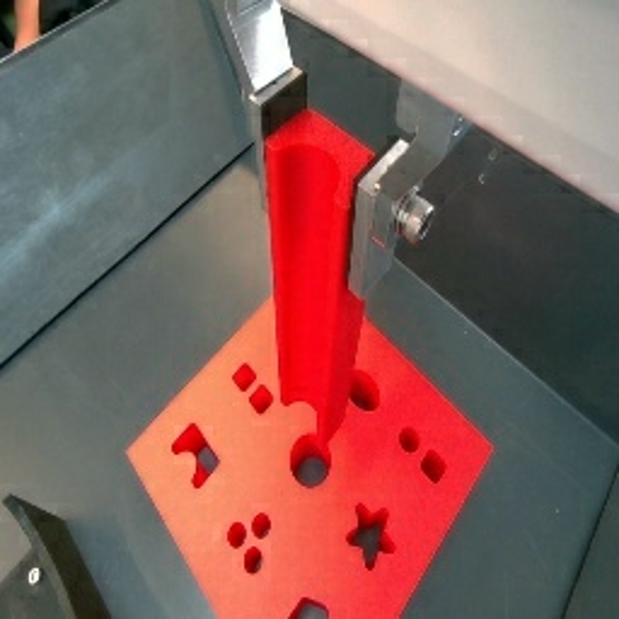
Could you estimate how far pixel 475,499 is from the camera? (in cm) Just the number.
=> 34.8
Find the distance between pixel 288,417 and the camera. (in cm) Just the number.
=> 33.7
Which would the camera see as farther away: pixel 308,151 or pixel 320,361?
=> pixel 320,361
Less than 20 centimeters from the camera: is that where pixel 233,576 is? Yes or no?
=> no
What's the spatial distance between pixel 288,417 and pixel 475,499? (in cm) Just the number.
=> 18.3
